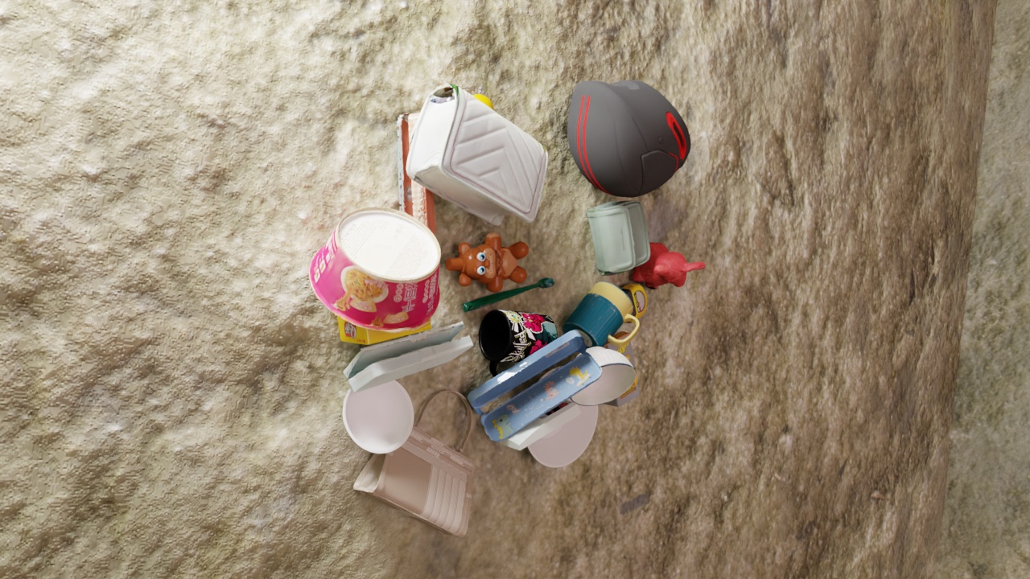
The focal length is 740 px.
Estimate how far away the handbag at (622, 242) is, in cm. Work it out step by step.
Opposite edges: (612, 201), (625, 271)
Physical size ≈ 13.0 cm
Apparent size = √((625 - 612)² + (271 - 201)²) = 71 px
Distance = focal length × physical size / apparent size = 740 × 13.0 / 71 = 135.5 cm
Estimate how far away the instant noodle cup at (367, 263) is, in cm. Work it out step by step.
Opposite edges: (308, 272), (439, 272)
Physical size ≈ 17.1 cm
Apparent size = 439 - 308 = 131 px
Distance = focal length × physical size / apparent size = 740 × 17.1 / 131 = 96.6 cm
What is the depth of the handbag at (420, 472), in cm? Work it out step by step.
Opposite edges: (448, 388), (449, 534)
Physical size ≈ 22.0 cm
Apparent size = √((449 - 448)² + (534 - 388)²) = 146 px
Distance = focal length × physical size / apparent size = 740 × 22.0 / 146 = 111.5 cm
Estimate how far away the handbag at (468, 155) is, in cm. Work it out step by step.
Opposite edges: (414, 123), (542, 192)
Physical size ≈ 20.9 cm
Apparent size = √((542 - 414)² + (192 - 123)²) = 145 px
Distance = focal length × physical size / apparent size = 740 × 20.9 / 145 = 106.7 cm
